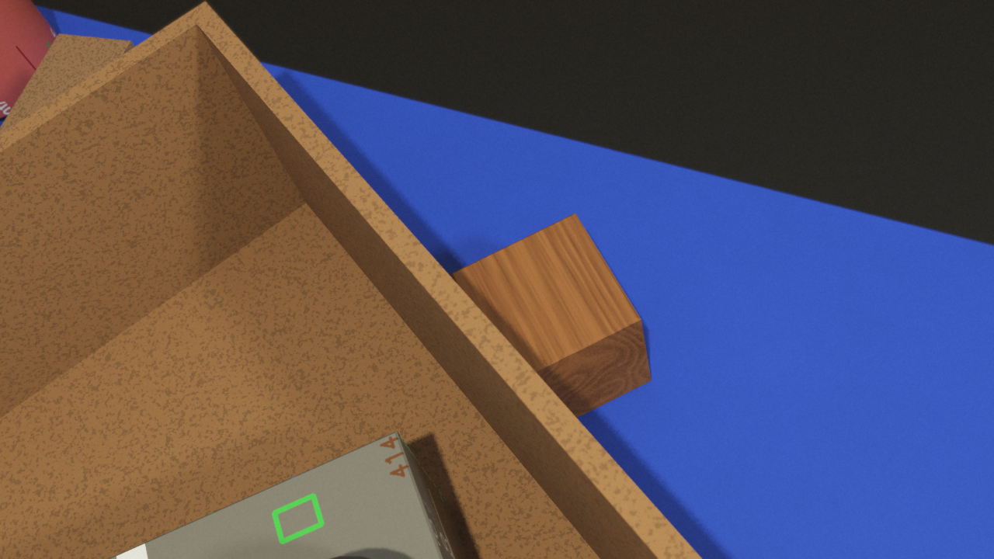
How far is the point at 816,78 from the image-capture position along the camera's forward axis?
4.193ft

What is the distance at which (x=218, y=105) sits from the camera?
42.0 centimetres

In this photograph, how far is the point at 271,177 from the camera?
46.3 cm

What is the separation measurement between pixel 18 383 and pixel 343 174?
209mm

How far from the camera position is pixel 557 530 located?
15.18 inches

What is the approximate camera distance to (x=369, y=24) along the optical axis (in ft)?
4.841

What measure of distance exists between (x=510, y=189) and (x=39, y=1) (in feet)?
4.697

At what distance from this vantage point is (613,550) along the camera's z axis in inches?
12.90

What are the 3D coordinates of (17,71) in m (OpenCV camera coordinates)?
(-0.246, -0.107, 0.540)

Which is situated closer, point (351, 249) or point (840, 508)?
point (840, 508)

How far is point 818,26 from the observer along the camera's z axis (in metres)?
1.318

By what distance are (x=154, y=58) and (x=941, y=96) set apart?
1070 mm

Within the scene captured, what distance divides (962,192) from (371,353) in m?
0.926

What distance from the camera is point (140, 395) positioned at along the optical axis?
0.451m

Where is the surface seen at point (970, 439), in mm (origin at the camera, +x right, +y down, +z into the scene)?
(169, 57, 376)

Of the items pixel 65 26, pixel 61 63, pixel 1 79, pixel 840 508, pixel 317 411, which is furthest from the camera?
pixel 65 26

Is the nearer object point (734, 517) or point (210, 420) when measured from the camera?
point (734, 517)
